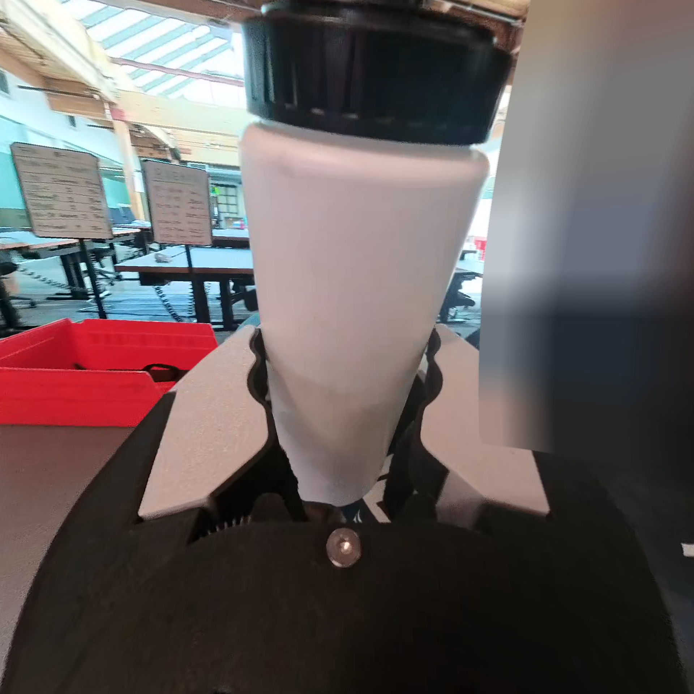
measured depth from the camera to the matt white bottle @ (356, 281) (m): 0.080
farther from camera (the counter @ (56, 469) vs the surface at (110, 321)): surface at (110, 321)
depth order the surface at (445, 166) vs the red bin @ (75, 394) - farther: red bin @ (75, 394)
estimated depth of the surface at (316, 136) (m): 0.064
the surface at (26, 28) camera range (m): 3.728
